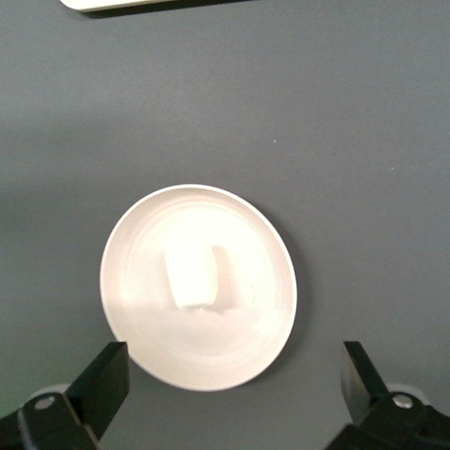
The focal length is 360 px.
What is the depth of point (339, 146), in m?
0.33
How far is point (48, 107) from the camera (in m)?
0.39
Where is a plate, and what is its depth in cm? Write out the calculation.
Location: (213, 347)
Endpoints: (198, 185), (198, 390)
Size in pixels = 390 − 185 = 205 px
Physical size ≈ 20.4 cm
Distance from the camera = focal length × physical size ÷ size in pixels = 360 × 20.4 ÷ 205 = 35.8 cm
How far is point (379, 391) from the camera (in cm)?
11.3
